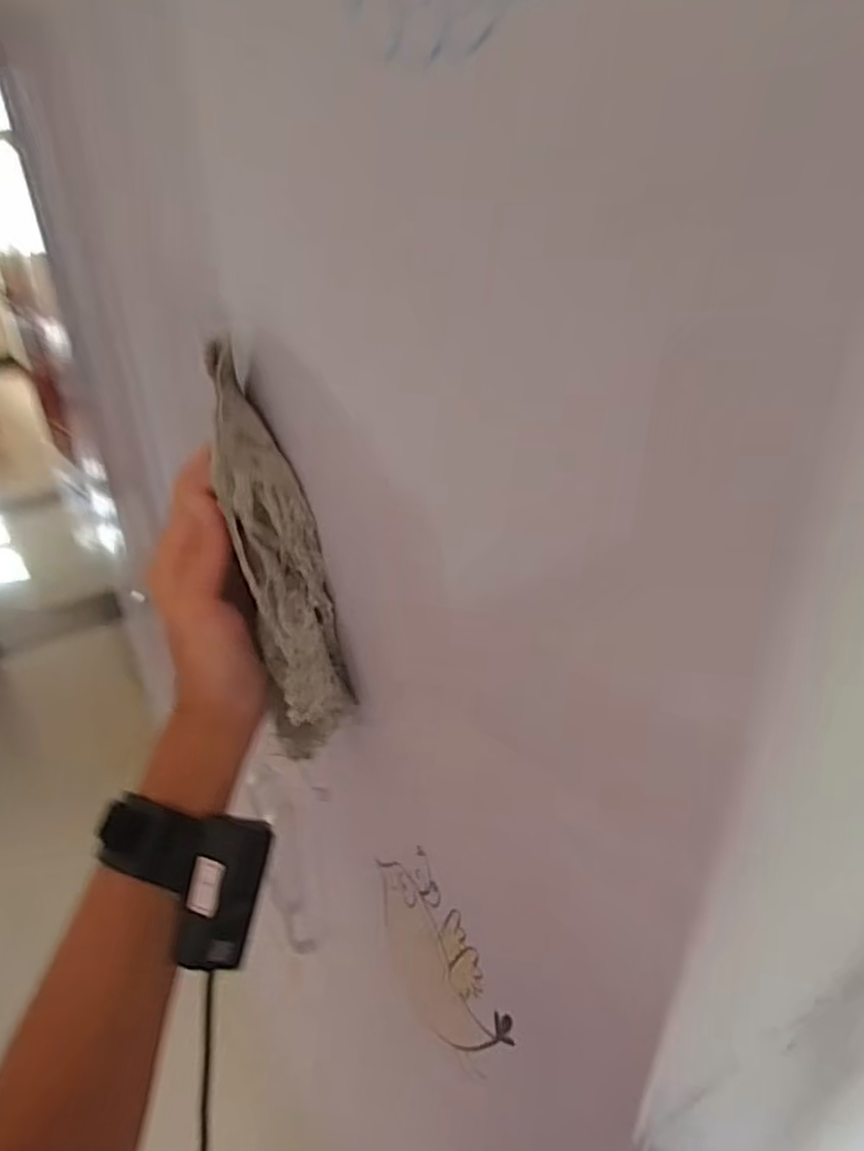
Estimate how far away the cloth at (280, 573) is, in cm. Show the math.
Endpoints: (221, 338), (325, 742)
Actual span ≈ 20.3 cm
Span in the image = √((325 − 221)² + (742 − 338)²) = 417 px
Focal length ≈ 760 px
Depth = focal length × actual span / span in the image = 760 × 20.3 / 417 = 37.0 cm
